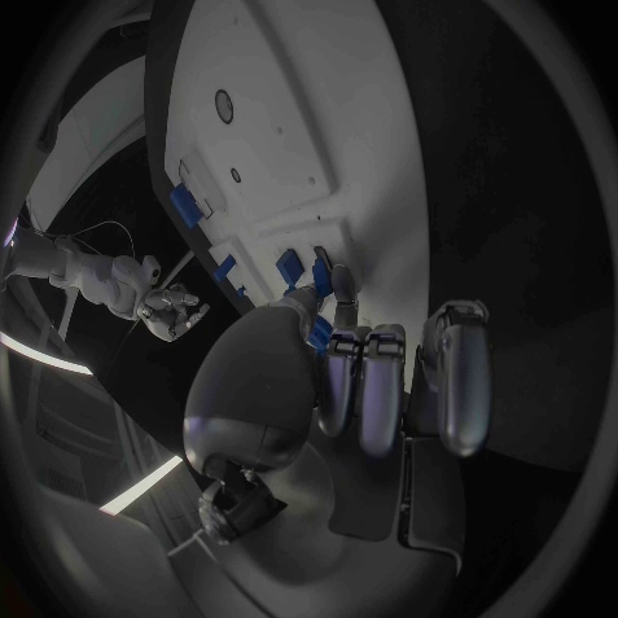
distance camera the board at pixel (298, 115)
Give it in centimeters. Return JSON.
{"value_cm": 7.4}
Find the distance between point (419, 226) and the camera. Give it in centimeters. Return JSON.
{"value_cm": 8.4}
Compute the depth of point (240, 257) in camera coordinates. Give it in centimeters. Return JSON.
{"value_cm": 25.3}
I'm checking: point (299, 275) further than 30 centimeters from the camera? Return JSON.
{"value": false}
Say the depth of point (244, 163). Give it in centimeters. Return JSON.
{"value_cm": 12.3}
